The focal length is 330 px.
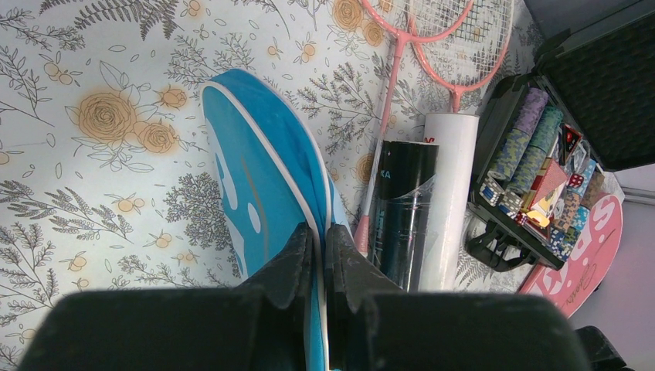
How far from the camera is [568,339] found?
30 millimetres

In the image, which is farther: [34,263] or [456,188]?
[456,188]

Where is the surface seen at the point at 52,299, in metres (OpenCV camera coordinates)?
(-0.237, 0.095, 0.282)

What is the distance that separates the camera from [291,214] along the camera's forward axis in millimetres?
144

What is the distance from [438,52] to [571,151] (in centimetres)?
28.7

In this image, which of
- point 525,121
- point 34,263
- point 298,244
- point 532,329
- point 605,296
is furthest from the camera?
point 605,296

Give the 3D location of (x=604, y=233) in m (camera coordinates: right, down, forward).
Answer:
(0.641, 0.104, 0.764)

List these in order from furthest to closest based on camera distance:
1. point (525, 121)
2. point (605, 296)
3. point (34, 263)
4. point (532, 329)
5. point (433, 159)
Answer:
point (605, 296) → point (525, 121) → point (433, 159) → point (34, 263) → point (532, 329)

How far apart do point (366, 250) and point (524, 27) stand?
1.438 feet

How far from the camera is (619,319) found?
750 mm

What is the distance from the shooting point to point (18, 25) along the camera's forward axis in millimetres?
242

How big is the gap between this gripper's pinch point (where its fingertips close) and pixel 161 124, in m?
0.225

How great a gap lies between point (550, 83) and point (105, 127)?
561 mm

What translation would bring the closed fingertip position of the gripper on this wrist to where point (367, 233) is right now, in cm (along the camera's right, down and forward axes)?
(5.1, 3.7, 27.2)

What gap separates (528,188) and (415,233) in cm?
21.8

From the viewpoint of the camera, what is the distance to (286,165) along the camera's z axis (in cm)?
14.2

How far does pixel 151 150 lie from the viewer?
298 mm

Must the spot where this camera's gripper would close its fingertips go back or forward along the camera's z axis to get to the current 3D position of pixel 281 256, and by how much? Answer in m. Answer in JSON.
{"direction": "back", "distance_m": 0.049}

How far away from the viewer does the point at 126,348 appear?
0.097 feet

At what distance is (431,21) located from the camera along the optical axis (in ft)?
1.394

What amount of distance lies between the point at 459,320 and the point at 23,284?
362mm

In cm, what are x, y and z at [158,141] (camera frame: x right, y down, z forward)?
(-15.5, -4.3, 30.0)

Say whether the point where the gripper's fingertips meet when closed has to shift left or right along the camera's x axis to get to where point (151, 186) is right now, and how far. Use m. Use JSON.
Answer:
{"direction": "left", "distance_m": 0.161}

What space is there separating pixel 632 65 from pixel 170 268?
62.0 cm

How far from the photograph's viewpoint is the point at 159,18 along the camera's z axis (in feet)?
0.930

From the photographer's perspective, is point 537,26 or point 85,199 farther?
point 537,26
